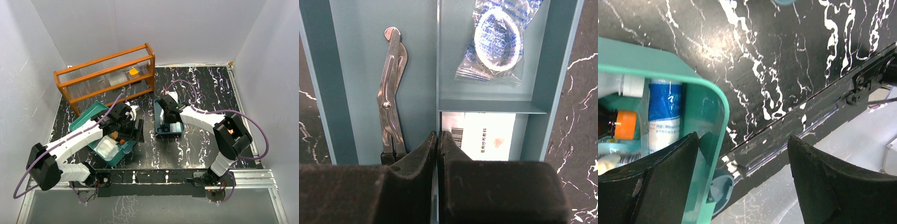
From where this photo was taken, how far away is the tray insert located at (355, 56)?
Answer: Approx. 13.9 centimeters
How far away from the viewer does the spot at (571, 82) sit?
Answer: Approx. 17.2 centimeters
Between the spot at (320, 211) and the spot at (532, 89), which is further from where the shot was taken?
Answer: The spot at (532, 89)
What is the depth value of the spot at (548, 120)?
Answer: Approx. 13.6 centimeters
